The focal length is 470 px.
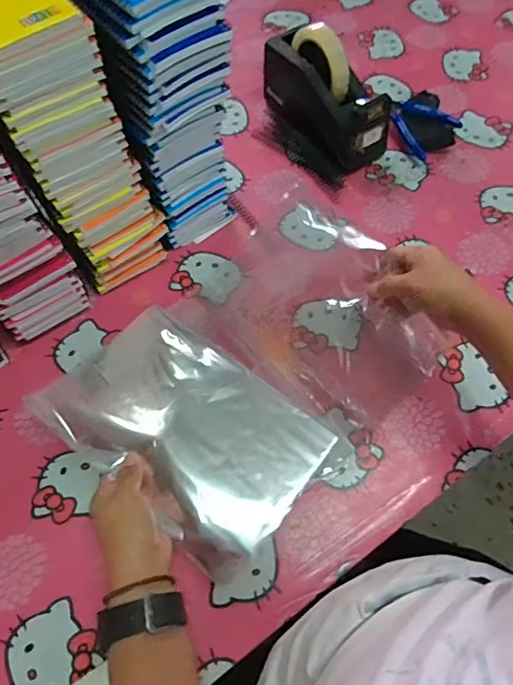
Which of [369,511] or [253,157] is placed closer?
[369,511]

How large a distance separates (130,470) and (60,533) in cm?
10.6

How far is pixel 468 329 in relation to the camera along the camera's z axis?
415 millimetres

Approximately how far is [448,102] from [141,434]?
677 millimetres

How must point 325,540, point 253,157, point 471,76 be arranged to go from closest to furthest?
point 325,540 < point 253,157 < point 471,76

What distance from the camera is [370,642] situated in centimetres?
29.9

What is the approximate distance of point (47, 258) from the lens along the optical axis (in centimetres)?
48.7

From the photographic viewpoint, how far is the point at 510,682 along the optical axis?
0.20 metres

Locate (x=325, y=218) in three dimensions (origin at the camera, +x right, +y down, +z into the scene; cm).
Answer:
(9.1, -16.3, 61.8)

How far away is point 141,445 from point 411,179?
50.6 centimetres

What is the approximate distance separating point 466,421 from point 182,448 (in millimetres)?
304

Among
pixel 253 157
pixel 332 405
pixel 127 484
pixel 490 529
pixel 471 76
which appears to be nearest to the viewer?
pixel 127 484

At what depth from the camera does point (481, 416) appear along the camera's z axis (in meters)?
0.51

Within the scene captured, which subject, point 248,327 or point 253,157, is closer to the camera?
point 248,327

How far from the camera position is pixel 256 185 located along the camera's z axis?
65.6 centimetres

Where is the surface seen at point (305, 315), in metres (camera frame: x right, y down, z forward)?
(0.059, -0.033, 0.563)

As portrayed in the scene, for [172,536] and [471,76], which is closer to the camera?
[172,536]

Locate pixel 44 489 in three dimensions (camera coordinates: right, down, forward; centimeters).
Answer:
(-21.4, 14.8, 47.2)

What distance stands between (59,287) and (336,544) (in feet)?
1.29

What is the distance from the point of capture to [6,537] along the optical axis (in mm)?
454

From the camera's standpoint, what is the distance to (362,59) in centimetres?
79.0

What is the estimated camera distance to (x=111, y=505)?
392 millimetres

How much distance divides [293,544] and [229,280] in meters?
0.31
